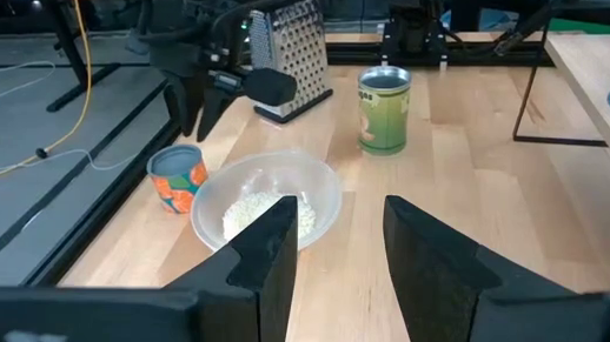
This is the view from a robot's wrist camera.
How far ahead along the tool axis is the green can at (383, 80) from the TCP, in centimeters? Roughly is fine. 40 centimeters
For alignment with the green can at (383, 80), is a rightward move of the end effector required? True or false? true
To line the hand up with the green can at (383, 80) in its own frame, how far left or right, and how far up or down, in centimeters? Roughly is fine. right by 9 centimeters, down by 4 centimeters
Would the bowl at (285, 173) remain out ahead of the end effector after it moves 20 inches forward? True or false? false
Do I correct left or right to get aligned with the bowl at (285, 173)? left
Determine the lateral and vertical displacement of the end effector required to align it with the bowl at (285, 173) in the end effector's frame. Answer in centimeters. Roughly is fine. left by 3 centimeters, down by 13 centimeters
